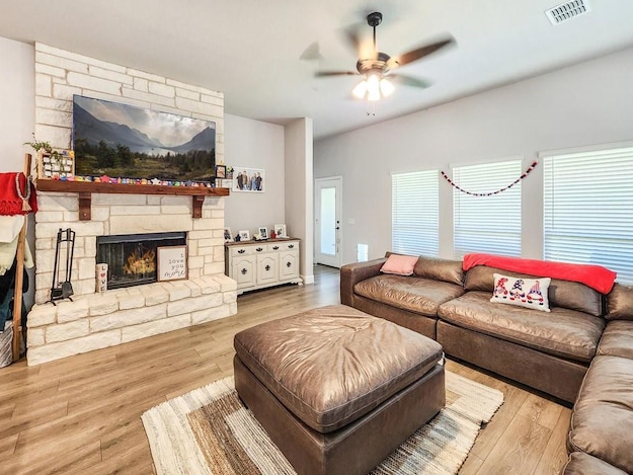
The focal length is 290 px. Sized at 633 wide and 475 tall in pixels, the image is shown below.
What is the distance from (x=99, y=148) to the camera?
125 inches

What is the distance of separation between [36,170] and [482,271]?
182 inches

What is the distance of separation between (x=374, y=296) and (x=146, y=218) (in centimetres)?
287

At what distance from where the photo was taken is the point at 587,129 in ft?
10.6

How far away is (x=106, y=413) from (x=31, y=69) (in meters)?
3.42

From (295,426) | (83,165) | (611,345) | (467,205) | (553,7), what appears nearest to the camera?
(295,426)

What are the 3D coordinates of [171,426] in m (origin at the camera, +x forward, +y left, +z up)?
(1.83, 0.89, -1.17)

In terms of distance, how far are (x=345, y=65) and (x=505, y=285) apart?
2.81m

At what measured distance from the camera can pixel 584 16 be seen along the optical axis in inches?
97.1

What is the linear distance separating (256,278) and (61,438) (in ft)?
10.2

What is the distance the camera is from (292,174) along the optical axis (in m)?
5.47

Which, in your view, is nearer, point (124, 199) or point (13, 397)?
point (13, 397)

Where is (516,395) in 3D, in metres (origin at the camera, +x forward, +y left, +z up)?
(2.15, -1.46, -1.16)

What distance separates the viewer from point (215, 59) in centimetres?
319

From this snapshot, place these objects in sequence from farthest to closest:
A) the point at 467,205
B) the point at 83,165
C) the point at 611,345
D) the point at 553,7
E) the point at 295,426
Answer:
the point at 467,205 > the point at 83,165 > the point at 553,7 > the point at 611,345 > the point at 295,426

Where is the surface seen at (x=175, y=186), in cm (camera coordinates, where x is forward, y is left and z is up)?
(356, 170, 61)

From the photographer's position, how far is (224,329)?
3350 mm

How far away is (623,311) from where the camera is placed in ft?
7.61

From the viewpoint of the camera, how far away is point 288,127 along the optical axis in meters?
5.55

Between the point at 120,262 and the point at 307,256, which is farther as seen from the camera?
the point at 307,256

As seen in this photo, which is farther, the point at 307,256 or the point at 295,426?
the point at 307,256

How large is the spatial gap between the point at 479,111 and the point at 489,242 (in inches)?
72.5

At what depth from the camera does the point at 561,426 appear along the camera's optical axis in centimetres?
183
